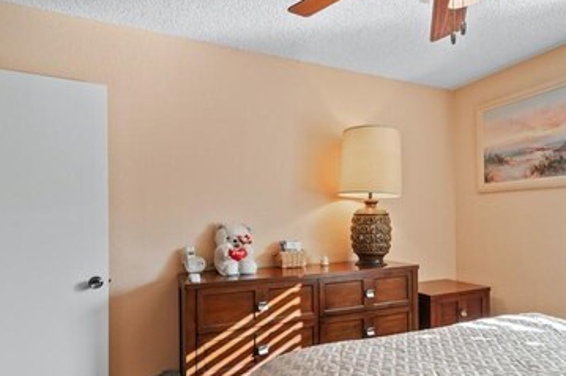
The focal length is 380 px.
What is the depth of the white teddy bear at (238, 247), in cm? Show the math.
Edges: (234, 224), (234, 276)
Physical span ≈ 31.6 cm
Span in the image = 276 − 224 = 52 px
Distance = focal length × physical span ÷ span in the image = 380 × 31.6 ÷ 52 = 230.9 cm
